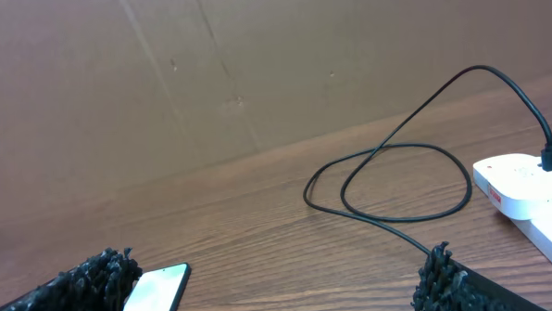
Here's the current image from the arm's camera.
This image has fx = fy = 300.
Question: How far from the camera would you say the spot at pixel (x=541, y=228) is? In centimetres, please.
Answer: ~25.0 centimetres.

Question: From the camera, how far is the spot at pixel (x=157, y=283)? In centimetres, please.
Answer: ~38.5 centimetres.

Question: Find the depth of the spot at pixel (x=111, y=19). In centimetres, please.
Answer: ~57.4 centimetres.

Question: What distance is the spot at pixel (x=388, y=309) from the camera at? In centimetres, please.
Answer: ~26.0 centimetres.

